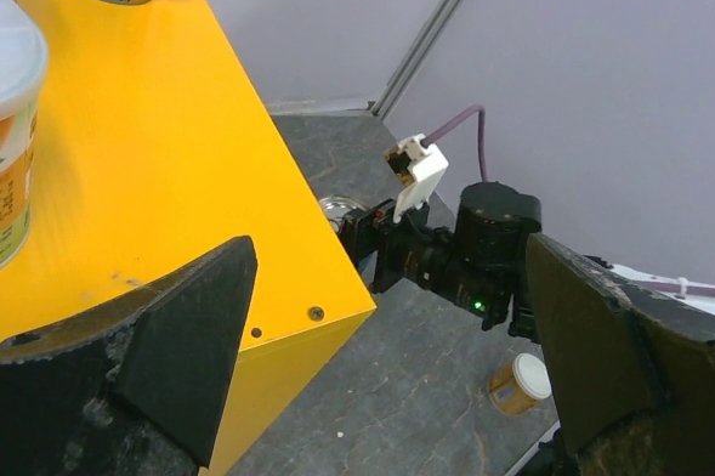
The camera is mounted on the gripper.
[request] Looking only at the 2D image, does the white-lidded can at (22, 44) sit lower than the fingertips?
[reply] no
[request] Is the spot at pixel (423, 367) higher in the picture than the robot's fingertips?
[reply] no
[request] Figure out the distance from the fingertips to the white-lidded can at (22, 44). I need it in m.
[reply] 0.126 m
